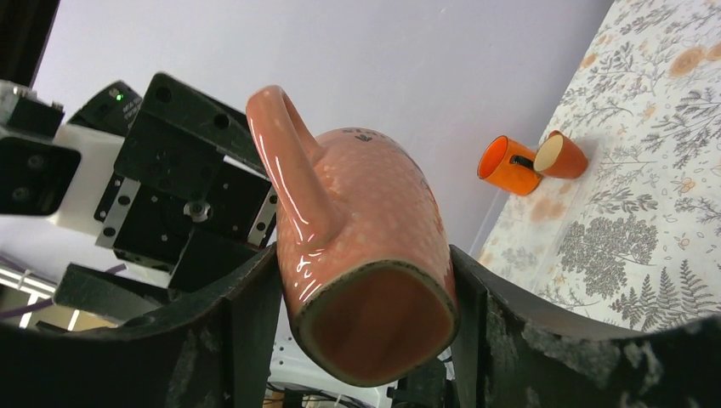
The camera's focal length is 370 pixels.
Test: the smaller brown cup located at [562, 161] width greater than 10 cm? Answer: No.
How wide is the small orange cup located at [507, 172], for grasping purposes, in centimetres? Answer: Roughly 11.2 cm.
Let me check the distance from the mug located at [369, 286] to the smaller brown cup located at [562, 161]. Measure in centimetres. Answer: Roughly 52.4 cm.
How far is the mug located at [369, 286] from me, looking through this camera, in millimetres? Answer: Roughly 97 mm.
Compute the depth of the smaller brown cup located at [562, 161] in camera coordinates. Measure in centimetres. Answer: Roughly 52.8 cm.
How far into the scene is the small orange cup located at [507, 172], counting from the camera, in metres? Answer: Roughly 0.630 m.
